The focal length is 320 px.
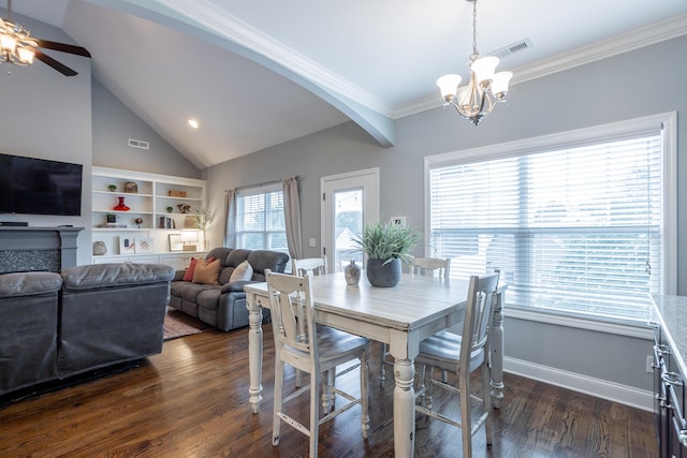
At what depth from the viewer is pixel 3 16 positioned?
412 centimetres

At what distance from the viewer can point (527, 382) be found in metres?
2.68

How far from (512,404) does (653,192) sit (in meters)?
1.84

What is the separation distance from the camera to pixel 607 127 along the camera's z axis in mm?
2414

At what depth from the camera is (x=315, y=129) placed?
4.53 m

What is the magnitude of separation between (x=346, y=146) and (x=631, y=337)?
3382 millimetres

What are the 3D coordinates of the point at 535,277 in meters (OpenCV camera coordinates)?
(1.69, 0.43, 2.79)

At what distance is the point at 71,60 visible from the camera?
4773 millimetres

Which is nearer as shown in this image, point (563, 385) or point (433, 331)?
point (433, 331)

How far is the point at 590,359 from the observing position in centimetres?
249

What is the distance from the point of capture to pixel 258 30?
2389mm

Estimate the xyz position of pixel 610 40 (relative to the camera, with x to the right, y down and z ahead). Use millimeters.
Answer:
(2002, -1418, 2371)

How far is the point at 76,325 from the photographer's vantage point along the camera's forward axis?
2.45 meters

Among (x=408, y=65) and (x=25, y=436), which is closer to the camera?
(x=25, y=436)

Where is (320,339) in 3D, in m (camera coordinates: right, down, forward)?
(-0.14, 0.69, 1.98)

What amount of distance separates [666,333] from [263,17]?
9.14 feet

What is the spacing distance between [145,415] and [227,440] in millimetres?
696

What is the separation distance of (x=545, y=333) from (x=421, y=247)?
1357 mm

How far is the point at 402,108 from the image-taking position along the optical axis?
3.60m

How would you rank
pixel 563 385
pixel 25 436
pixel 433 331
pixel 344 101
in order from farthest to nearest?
pixel 344 101, pixel 563 385, pixel 25 436, pixel 433 331

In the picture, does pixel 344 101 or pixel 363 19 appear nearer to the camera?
pixel 363 19

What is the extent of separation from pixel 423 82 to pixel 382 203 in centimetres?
137

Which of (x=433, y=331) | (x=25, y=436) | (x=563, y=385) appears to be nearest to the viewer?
(x=433, y=331)
